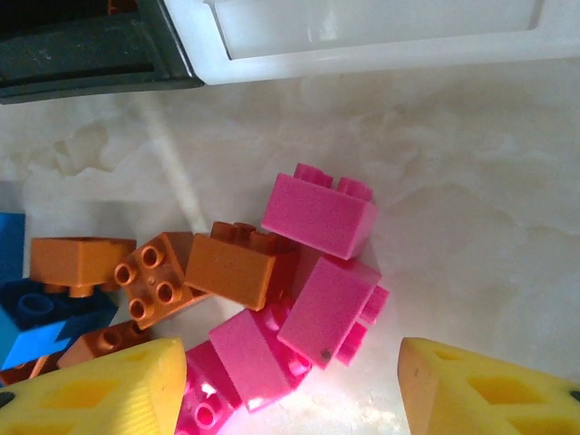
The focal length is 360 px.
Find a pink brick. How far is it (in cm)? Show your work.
Pixel: (265, 371)
Edge pixels: (243, 310), (286, 393)
Size in pixels = sqrt((286 - 243)^2 + (393 - 310)^2) = 93 px
True size: about 3.0 cm
Depth = focal length * true size / size in pixels = 360 * 3.0 / 93 = 11.6 cm
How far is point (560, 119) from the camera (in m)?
0.118
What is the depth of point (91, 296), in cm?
17.4
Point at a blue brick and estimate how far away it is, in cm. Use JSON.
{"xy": [41, 323], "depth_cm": 14.5}
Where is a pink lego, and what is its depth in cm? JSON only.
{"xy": [329, 219], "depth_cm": 11.2}
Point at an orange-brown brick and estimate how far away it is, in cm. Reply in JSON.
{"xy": [238, 263], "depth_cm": 12.2}
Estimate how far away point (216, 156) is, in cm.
16.3
